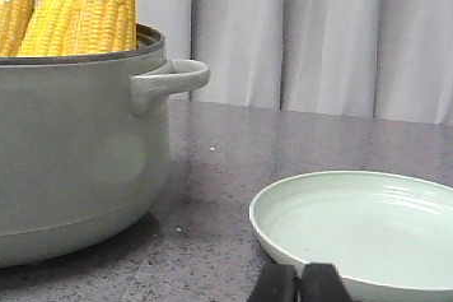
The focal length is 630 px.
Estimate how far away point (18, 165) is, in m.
0.35
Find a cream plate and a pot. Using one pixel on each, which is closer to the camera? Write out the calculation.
Cream plate: pixel (410, 242), depth ≈ 46.9 cm
Pot: pixel (28, 159), depth ≈ 35.2 cm
Compare the depths: 35.2 < 46.9
Closer to the camera: pot
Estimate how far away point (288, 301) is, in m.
0.10
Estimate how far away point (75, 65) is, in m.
0.36
